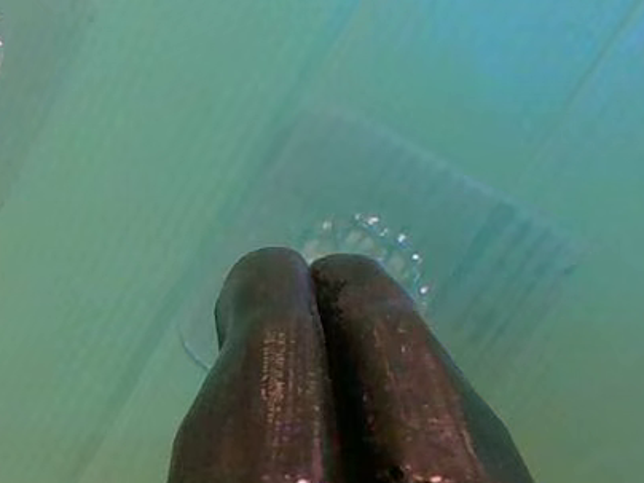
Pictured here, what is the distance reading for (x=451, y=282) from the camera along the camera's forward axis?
0.125 m

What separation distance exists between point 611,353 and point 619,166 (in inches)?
1.31

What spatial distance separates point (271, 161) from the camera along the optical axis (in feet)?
0.438

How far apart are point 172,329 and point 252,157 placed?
1.62 inches

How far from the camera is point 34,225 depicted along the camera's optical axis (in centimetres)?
14.5

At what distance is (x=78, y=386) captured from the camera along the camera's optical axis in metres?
0.142

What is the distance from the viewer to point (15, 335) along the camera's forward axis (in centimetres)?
14.6

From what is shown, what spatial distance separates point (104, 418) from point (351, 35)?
0.099 metres

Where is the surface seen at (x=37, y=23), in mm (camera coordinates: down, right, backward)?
(-52, -67, -145)

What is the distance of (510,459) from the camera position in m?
0.066

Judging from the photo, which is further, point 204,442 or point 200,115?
point 200,115

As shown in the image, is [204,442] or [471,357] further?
[471,357]

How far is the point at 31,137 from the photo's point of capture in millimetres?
146

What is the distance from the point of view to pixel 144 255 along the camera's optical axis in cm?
13.9

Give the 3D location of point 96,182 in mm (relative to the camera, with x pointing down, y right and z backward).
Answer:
(-13, -52, -142)

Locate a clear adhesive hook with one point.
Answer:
(388, 251)

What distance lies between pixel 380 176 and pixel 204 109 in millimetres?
41

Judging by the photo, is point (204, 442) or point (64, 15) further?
point (64, 15)
